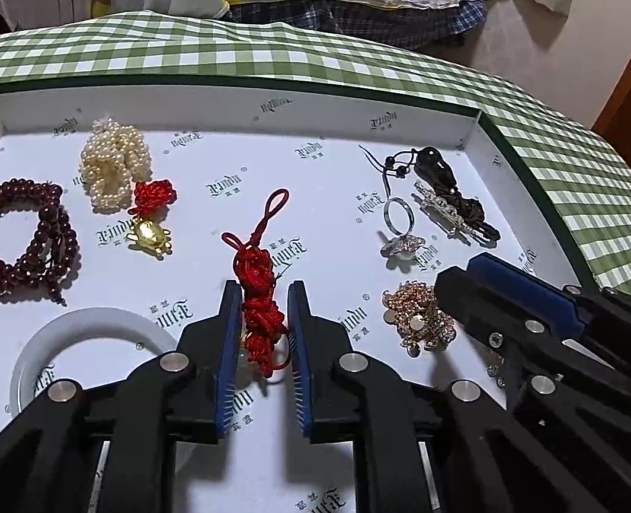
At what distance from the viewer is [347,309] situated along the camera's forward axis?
0.507ft

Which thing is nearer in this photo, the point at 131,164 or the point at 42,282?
the point at 42,282

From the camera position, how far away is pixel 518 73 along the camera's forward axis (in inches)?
51.51

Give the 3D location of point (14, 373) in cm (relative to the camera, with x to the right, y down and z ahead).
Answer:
(-10.1, 4.6, 9.0)

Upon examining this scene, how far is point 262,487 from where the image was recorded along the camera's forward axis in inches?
4.14

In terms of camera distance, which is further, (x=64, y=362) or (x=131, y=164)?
(x=131, y=164)

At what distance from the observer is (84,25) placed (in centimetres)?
25.5

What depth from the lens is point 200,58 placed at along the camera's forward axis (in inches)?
9.41

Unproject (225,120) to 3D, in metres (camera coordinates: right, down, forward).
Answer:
(-0.051, -0.078, 0.197)

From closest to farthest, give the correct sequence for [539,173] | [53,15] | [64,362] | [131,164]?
[64,362] < [131,164] < [539,173] < [53,15]

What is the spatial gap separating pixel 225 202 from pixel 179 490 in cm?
12.8

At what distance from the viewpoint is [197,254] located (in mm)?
150

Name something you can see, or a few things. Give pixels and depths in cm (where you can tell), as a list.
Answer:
- silver ring (402, 228)
- red knotted cord charm (259, 294)
- crystal clip (442, 212): 19.6 cm
- red knot (155, 196): 14.9 cm
- white bangle (86, 348)
- shallow white tray (205, 104): 18.5 cm

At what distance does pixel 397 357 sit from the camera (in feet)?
0.482

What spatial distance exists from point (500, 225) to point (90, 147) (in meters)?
0.238

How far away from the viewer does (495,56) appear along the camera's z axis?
4.337 feet

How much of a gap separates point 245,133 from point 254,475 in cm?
17.8

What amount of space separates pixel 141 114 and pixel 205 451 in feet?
0.573
